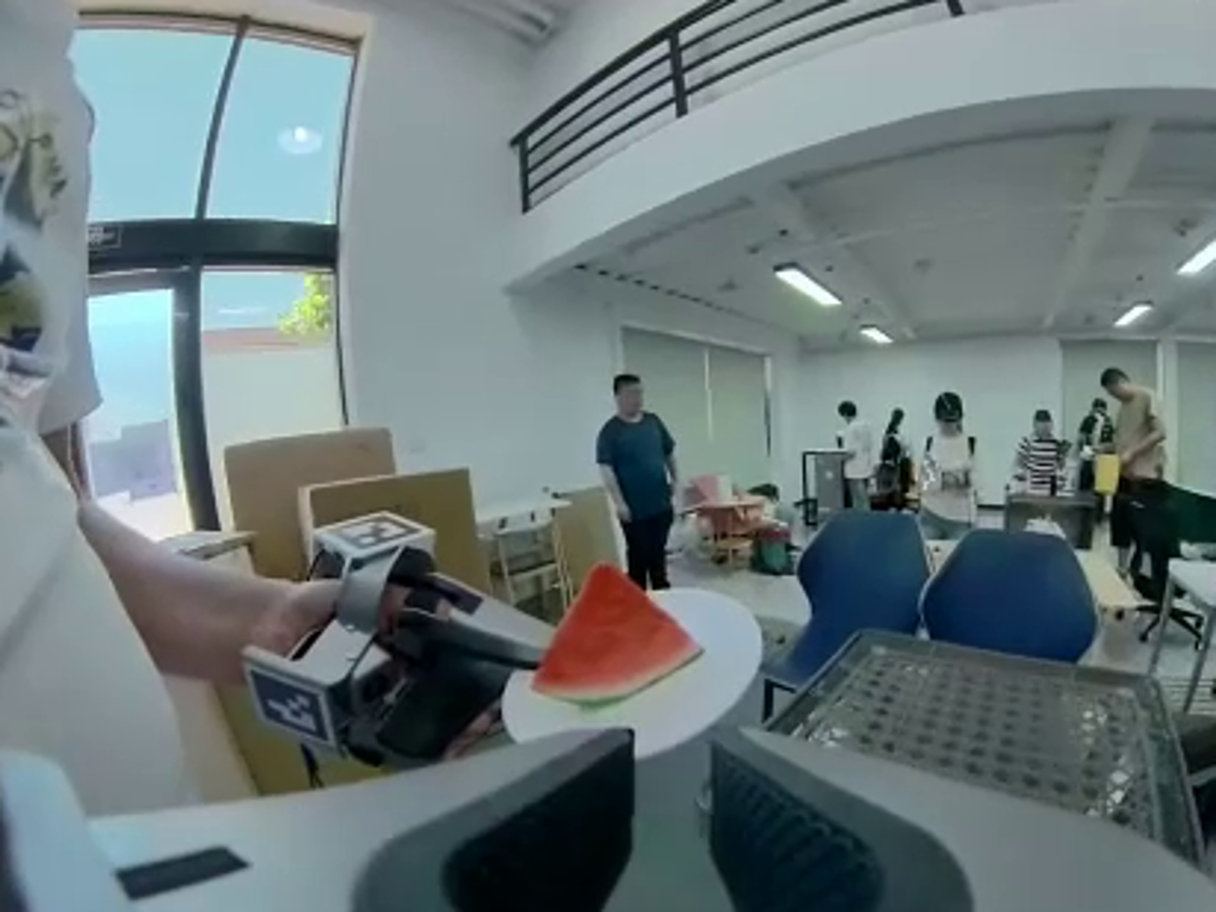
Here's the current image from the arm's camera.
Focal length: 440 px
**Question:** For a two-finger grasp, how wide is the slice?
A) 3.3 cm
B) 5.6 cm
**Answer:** B

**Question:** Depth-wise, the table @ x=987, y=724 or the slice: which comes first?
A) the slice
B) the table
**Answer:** A

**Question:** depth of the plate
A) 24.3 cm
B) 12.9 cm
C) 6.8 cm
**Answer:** A

